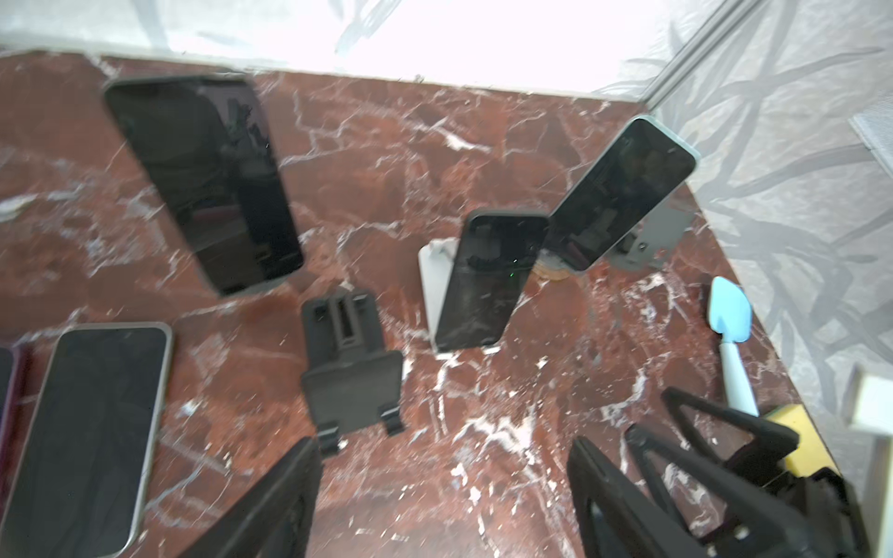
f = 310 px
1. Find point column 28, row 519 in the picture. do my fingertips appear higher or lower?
higher
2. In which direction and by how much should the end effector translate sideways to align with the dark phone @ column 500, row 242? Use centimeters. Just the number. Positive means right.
4
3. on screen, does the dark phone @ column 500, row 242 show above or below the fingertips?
above
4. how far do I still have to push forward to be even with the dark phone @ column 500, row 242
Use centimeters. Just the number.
16
